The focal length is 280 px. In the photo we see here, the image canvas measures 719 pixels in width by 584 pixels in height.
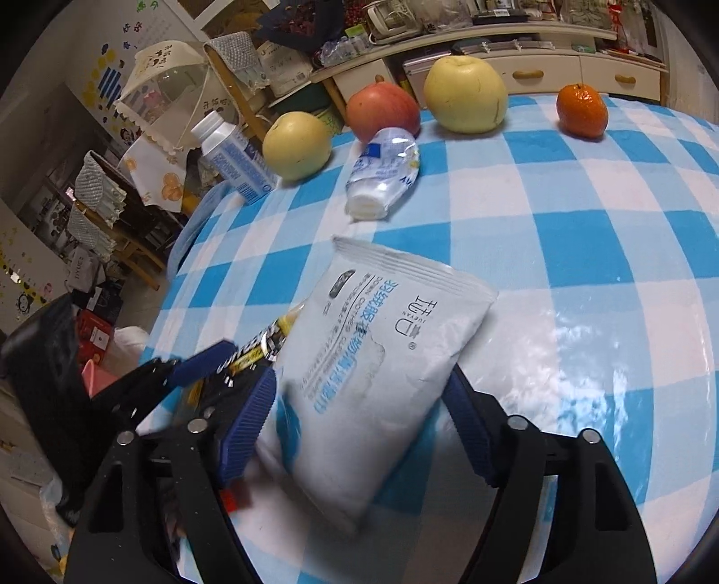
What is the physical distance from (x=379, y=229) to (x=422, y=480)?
6.39 inches

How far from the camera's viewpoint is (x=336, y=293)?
141 mm

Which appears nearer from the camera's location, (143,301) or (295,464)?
(295,464)

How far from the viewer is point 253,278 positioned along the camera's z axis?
238 mm

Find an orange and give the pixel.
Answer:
[582,110]

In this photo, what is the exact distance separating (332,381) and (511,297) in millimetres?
98

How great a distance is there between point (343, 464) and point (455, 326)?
0.237 ft

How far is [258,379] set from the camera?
9.9 centimetres

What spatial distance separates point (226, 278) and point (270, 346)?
13.7 cm

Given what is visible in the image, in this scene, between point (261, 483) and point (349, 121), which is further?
point (349, 121)

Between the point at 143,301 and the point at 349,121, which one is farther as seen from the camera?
the point at 143,301

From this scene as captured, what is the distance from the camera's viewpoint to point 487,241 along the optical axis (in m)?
0.15

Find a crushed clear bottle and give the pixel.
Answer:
(387, 171)

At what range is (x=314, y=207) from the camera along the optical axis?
25.3cm

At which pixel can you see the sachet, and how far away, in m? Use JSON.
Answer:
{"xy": [261, 346], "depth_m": 0.167}

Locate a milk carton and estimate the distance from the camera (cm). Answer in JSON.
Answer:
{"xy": [234, 157], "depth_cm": 27.7}

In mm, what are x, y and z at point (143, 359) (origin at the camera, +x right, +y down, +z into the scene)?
(-294, 84, 280)

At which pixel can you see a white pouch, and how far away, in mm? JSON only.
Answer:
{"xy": [373, 373], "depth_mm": 108}

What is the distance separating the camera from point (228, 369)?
0.552 feet

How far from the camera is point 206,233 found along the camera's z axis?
1.205 ft

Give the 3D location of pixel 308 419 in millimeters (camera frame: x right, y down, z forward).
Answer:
(-24, 54, 112)

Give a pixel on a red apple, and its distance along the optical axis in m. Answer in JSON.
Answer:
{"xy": [382, 112], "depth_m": 0.215}

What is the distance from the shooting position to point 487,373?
0.381 ft
